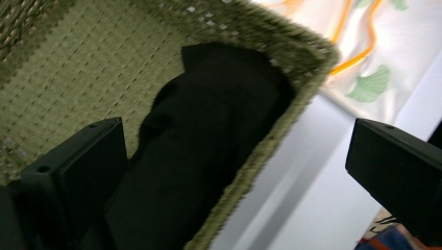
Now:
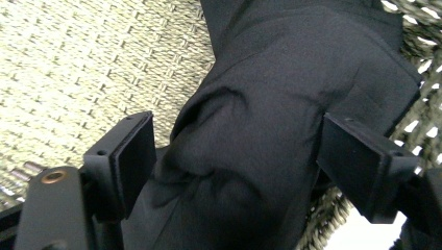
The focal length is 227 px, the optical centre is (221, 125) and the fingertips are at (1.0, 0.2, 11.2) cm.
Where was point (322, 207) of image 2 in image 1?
[238, 177]
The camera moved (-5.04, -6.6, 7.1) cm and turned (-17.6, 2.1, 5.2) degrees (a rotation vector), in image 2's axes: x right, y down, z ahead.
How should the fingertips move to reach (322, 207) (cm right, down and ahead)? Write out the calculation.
Same point in image 1: (238, 177)
Lens distortion: small
Corrected for the turn = (238, 177) rotated by (17.6, -2.1, -5.2) degrees = (231, 105)
Parallax in y = 105 − 207 = -102 px
Pixels from centre = 105 − 125 = -20 px
Depth = (focal length × move down − pixels from centre × move ahead) ÷ parallax = (227 × (-6.6) − (-20) × 7.1) ÷ (-102) = (-1498.2 − (-142)) ÷ (-102) = -1356.2 ÷ (-102) = 13.3 cm
Right of the camera = (x − centre x) × depth ÷ focal length = (322 − 221) × 13.3 ÷ 227 = 5.9 cm
Down from the camera = (y − centre y) × depth ÷ focal length = (207 − 125) × 13.3 ÷ 227 = 4.8 cm
Offset = (right, down, depth) − fingertips = (5.9, 4.8, 13.3) − (1.0, 0.2, 11.2) = (4.9, 4.6, 2.1) cm
If I closed now, would that point be between the fingertips? no
